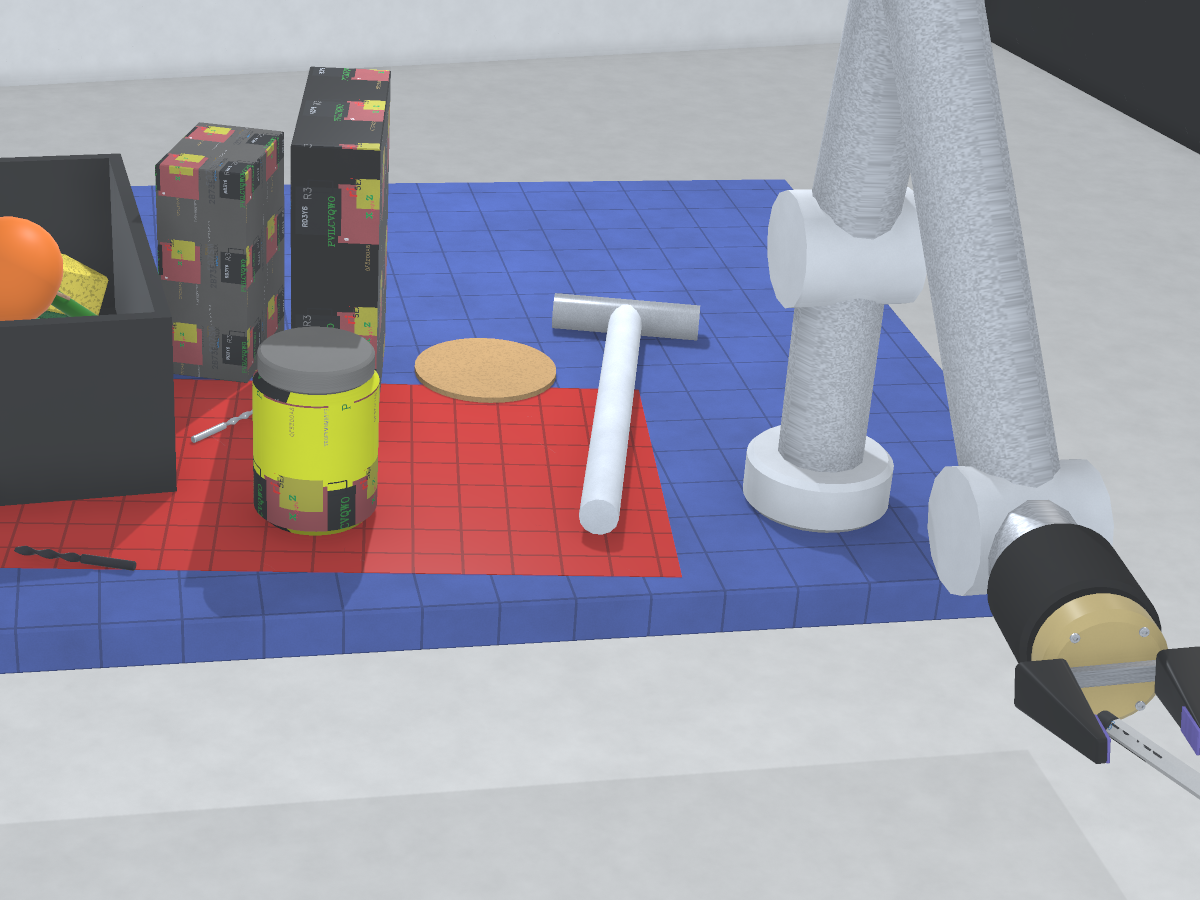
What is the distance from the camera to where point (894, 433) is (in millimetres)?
1480

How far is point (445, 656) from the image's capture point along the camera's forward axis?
8.879 feet

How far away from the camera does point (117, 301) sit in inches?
61.11

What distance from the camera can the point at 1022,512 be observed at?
113.8 centimetres

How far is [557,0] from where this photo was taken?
16.556ft

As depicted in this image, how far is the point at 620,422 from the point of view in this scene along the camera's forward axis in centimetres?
141.2

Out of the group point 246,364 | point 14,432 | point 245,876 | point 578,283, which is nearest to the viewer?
point 14,432

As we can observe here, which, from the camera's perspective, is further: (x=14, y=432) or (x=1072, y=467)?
(x=14, y=432)

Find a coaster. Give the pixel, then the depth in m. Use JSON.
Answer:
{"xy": [485, 370], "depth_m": 1.518}

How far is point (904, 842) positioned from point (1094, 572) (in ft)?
4.69

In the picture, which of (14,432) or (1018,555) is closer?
(1018,555)

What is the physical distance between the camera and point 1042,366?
116.7 centimetres

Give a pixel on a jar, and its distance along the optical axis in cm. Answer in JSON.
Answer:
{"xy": [315, 430], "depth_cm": 125.9}

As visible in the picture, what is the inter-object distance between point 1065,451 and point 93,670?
1576mm

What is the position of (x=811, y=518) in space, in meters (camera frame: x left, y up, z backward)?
(-0.134, -0.043, -1.336)

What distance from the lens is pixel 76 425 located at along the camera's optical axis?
1.30m

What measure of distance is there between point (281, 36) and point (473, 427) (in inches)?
140.43

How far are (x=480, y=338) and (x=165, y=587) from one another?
1.336ft

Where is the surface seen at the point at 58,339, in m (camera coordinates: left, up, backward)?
(0.324, 0.066, -1.267)
